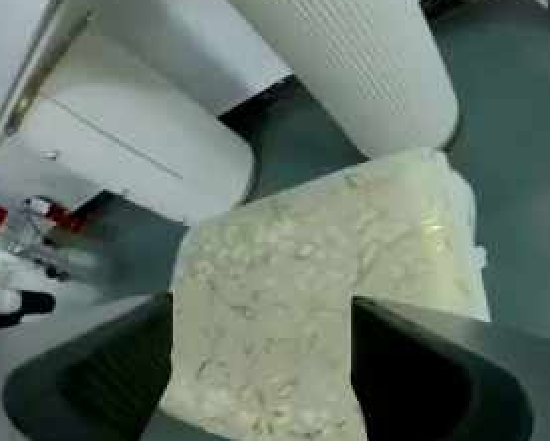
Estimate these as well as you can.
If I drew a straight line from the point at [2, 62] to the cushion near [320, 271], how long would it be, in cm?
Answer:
around 59.5cm
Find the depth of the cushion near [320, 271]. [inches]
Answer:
around 10.1in
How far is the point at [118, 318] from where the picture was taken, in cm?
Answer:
around 7.2cm
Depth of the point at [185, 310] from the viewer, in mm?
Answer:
around 351mm
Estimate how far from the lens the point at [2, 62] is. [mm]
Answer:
around 355mm
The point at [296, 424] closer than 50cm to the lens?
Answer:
yep
